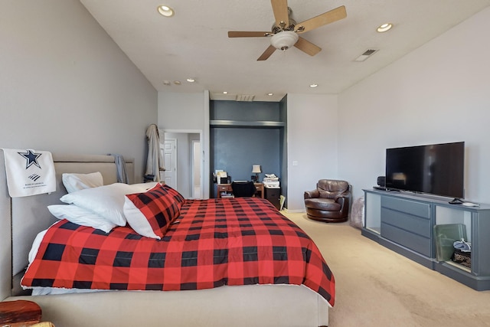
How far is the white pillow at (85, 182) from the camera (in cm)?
169.7
